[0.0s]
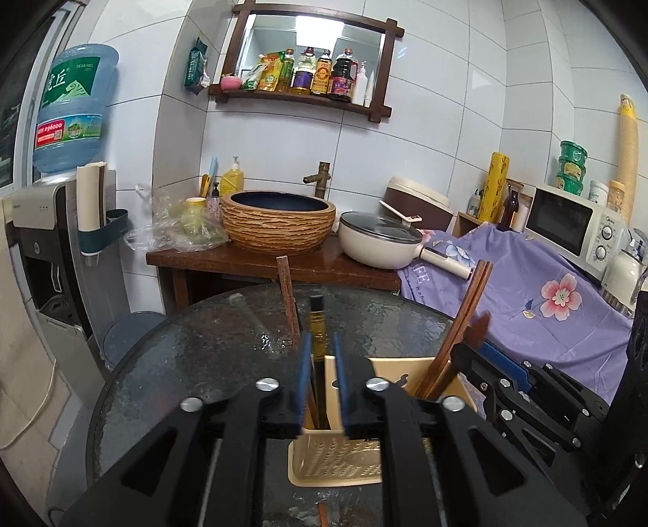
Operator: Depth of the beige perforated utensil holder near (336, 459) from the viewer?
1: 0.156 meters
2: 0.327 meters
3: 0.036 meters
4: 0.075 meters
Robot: 1
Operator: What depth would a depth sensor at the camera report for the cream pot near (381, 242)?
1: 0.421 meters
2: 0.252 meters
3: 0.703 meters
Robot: 3
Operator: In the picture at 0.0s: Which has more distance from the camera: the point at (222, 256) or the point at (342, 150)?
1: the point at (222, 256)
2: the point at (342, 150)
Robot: 2
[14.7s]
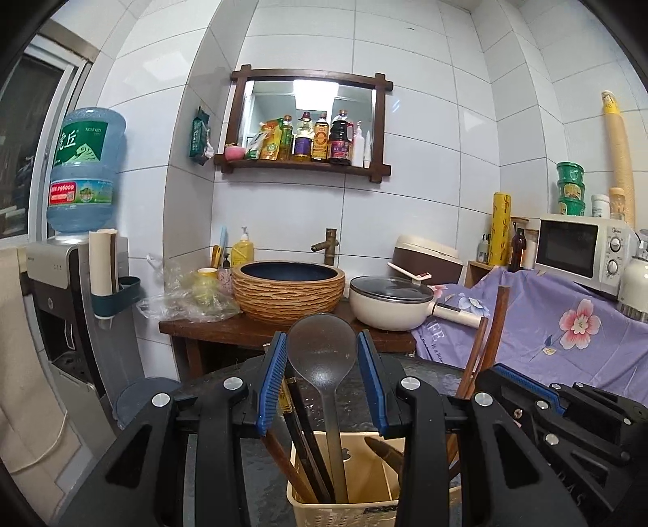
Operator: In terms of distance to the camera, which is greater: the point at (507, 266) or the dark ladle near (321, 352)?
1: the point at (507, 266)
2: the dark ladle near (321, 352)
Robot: 1
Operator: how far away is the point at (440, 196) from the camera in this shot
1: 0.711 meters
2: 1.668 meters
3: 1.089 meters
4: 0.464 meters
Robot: 3
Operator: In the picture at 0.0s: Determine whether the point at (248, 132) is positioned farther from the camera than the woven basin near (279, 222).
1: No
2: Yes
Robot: 2
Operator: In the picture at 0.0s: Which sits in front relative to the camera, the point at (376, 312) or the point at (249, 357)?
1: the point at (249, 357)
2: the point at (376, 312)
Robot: 1
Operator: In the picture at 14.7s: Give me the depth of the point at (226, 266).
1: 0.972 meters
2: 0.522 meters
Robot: 1
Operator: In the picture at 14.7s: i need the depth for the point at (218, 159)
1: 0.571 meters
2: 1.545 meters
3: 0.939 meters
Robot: 3
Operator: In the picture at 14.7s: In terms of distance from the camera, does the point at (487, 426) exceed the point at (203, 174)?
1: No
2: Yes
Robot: 1
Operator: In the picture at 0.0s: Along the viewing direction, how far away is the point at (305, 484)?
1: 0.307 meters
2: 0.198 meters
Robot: 2
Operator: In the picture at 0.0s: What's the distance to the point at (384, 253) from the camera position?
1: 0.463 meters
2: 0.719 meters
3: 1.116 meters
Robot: 2
